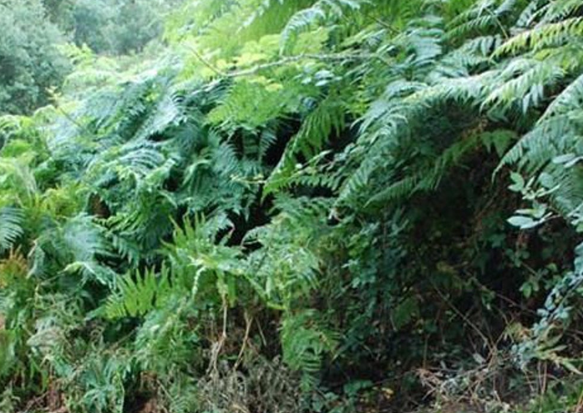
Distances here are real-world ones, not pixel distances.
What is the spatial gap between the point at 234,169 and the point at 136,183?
43 cm

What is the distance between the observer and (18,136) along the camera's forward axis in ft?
11.5

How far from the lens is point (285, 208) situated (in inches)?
85.2

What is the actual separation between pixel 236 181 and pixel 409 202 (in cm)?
84

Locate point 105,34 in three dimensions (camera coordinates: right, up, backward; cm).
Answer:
(-317, 293, -1034)

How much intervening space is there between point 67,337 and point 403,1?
1.87 m

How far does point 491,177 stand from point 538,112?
265 millimetres

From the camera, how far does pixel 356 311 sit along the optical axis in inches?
79.1

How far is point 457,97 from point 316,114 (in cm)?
66

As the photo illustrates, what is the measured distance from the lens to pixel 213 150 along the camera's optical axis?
2689 mm

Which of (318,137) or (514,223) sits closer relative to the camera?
(514,223)

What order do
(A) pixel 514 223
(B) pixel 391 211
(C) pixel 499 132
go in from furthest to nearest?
(B) pixel 391 211, (C) pixel 499 132, (A) pixel 514 223

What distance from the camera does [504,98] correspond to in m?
1.46

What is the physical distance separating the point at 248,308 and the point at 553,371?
3.39 ft

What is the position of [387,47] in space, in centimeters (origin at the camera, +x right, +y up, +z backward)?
(32, 52, -197)

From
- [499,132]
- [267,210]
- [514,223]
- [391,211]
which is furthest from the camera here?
[267,210]

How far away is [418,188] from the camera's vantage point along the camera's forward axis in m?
1.83

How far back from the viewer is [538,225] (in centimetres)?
169

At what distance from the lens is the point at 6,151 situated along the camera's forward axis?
10.8 ft

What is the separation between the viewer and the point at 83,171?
10.2ft

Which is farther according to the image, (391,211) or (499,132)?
(391,211)

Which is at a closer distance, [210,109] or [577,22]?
[577,22]

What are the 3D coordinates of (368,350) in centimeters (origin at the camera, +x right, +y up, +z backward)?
(25, -48, -196)
